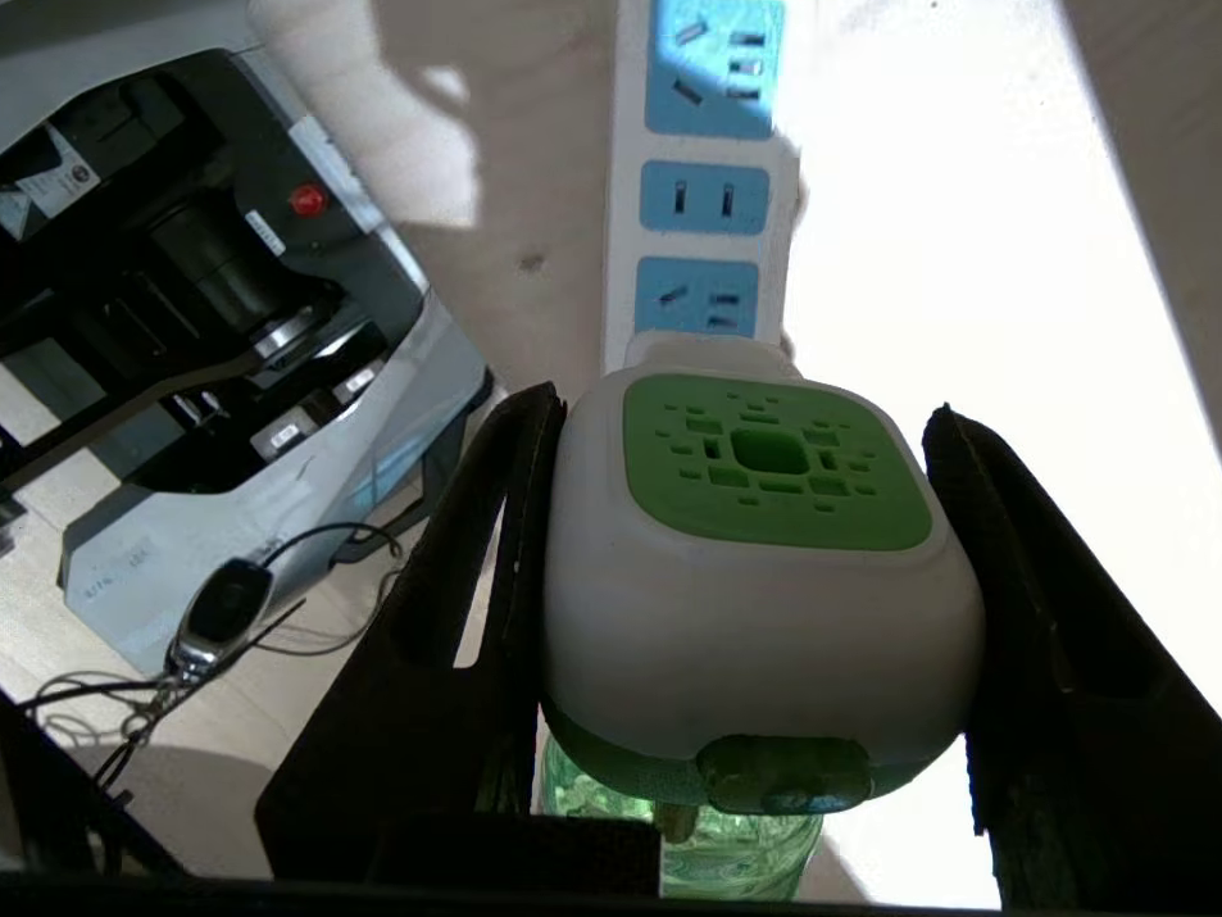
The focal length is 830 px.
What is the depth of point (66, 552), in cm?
87.6
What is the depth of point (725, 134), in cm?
24.4
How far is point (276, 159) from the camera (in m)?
0.745
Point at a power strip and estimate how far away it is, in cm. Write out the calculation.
Position in the image: (707, 164)
Opposite edges: (611, 178), (799, 187)
Span in pixels = sqrt((799 - 611)^2 + (187 - 178)^2) = 188 px
Physical span ≈ 5.8 cm
Depth = focal length * physical span / span in pixels = 830 * 5.8 / 188 = 25.6 cm
